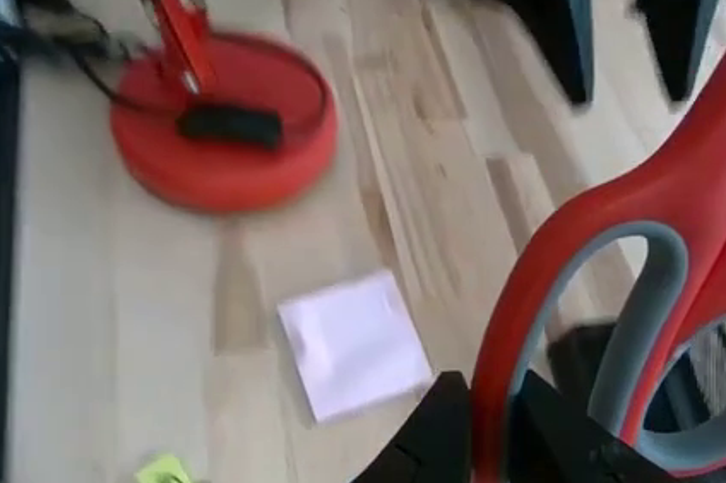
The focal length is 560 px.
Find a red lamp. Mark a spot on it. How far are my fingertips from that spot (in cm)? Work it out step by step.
Where the fingertips would meet: pixel (485, 394), depth: about 10.9 cm
Red lamp: pixel (221, 113), depth: about 34.4 cm
Ahead = object depth - fingertip depth = 34.4 - 10.9 = 23.5 cm
Right of the fingertips: about -14.2 cm
Down from the fingertips: about -13.5 cm
Straight-line distance = sqrt(ahead^2 + right^2 + down^2) = sqrt(23.5^2 + (-14.2)^2 + (-13.5)^2) = 30.6 cm
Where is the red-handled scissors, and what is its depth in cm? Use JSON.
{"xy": [723, 197], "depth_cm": 9.2}
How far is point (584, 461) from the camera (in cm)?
6.8
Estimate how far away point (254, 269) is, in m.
0.355
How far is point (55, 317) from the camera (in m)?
0.314
